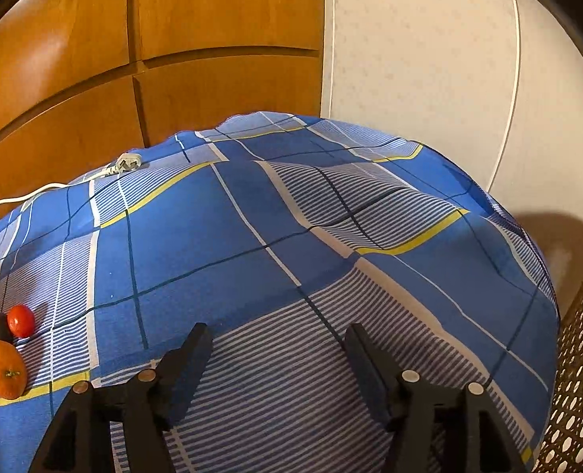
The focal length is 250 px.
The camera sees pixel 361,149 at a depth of 34.7 cm.
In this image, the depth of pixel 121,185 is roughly 20.7 cm.
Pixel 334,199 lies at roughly 20.2 cm from the camera.
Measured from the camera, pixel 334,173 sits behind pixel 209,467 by 14.6 cm.
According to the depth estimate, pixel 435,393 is 5.9 cm from the camera.
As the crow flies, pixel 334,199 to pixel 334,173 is 2.5 cm.
